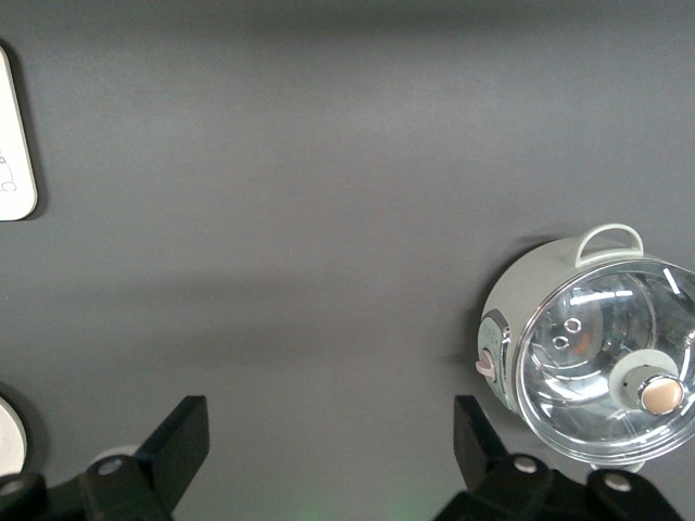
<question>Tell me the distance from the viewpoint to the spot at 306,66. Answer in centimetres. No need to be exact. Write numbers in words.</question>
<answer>Fifty centimetres.</answer>
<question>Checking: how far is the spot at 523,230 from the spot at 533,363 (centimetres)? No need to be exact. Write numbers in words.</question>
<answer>Seventeen centimetres.</answer>
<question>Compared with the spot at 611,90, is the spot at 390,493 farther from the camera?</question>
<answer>Yes.</answer>
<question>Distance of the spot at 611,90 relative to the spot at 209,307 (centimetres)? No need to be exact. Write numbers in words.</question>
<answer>Fifty-eight centimetres.</answer>
